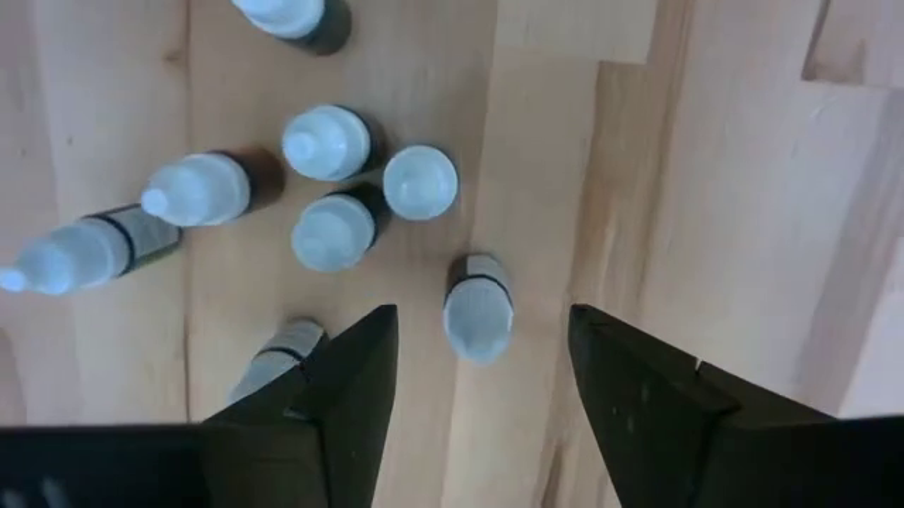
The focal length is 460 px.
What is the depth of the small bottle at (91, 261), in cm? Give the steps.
Actual size ≈ 1.7 cm
Endpoints: (76, 222), (100, 284)
Apparent size = √((100 − 76)² + (284 − 222)²) = 66 px
Distance = focal length × actual size / apparent size = 460 × 1.7 / 66 = 11.8 cm
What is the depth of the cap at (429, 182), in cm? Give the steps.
Actual size ≈ 1.7 cm
Endpoints: (384, 182), (458, 182)
Apparent size = 458 − 384 = 74 px
Distance = focal length × actual size / apparent size = 460 × 1.7 / 74 = 10.6 cm
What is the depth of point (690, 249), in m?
0.142
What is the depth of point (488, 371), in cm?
15.6
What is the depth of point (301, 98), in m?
0.136
